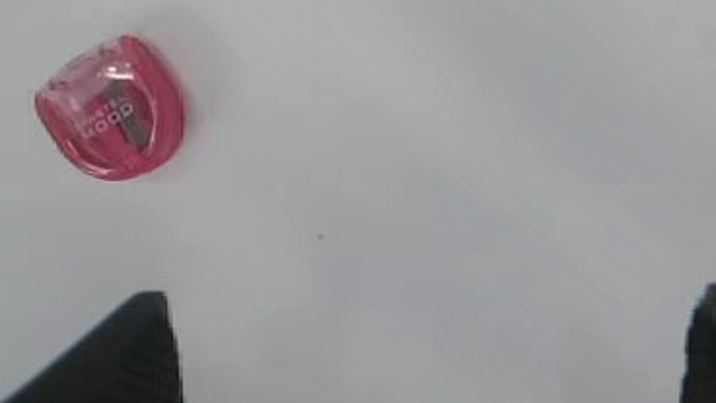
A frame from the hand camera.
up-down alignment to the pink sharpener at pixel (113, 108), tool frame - Down by 0.043 metres.
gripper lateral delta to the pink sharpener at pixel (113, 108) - Left by 0.091 metres.
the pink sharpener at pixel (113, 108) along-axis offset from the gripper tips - 0.165 metres.
